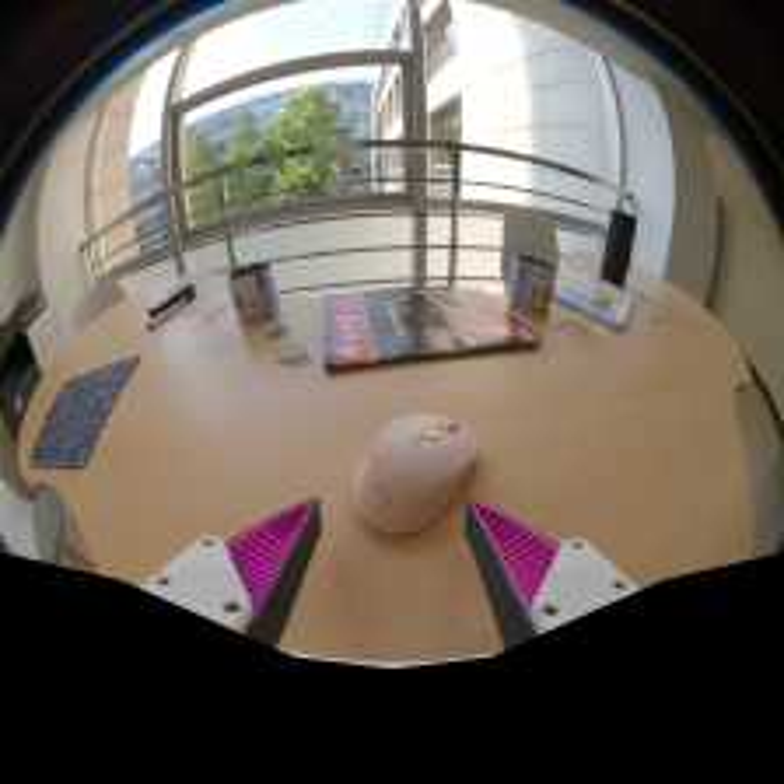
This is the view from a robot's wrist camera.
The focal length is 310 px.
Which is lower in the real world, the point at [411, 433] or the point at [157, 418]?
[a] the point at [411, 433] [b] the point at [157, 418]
b
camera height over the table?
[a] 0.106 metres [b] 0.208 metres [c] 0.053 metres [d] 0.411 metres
b
